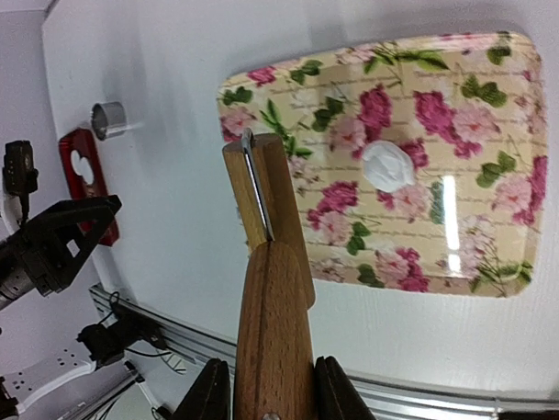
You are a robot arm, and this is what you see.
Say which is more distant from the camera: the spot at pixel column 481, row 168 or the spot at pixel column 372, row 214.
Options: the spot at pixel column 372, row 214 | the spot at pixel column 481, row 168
the spot at pixel column 372, row 214
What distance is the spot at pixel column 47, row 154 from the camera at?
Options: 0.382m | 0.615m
0.615m
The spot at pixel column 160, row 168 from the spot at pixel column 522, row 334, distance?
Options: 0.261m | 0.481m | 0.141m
0.481m
